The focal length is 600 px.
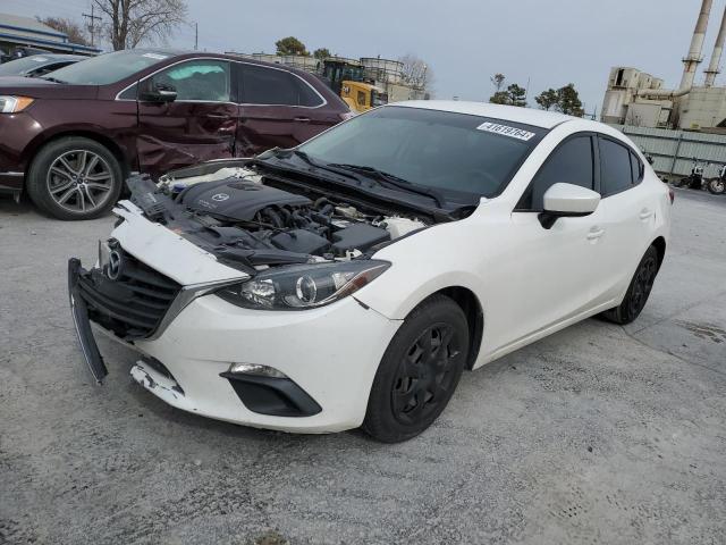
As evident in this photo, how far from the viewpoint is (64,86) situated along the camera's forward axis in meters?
5.56

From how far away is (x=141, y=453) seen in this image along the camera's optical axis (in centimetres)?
248

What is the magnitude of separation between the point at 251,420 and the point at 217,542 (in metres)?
0.45

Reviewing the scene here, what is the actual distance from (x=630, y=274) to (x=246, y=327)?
321 centimetres

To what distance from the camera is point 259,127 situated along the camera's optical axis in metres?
6.69

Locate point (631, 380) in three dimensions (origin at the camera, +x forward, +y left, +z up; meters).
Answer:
(3.81, -1.71, -0.69)

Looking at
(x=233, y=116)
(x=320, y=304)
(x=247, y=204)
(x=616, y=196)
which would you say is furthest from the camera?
(x=233, y=116)

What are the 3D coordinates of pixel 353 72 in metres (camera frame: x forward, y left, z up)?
(25.72, 0.42, 8.62)

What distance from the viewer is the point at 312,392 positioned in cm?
231

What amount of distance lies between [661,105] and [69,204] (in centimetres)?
2883

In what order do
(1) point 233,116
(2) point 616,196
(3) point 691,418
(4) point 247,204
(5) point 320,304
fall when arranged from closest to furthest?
(5) point 320,304 < (4) point 247,204 < (3) point 691,418 < (2) point 616,196 < (1) point 233,116

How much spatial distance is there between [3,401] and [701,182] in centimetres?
2443

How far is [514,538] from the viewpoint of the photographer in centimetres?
226

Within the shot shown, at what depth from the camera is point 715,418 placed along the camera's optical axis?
3.43 meters

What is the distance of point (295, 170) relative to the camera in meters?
3.55

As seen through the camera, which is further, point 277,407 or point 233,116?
point 233,116

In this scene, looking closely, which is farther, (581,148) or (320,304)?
(581,148)

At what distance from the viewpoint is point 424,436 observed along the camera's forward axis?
2.85 meters

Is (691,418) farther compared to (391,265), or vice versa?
(691,418)

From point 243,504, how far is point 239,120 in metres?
5.05

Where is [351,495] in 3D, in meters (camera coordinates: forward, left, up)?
(2.37, 0.05, -0.89)

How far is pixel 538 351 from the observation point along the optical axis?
408cm

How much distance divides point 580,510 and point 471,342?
2.99 ft
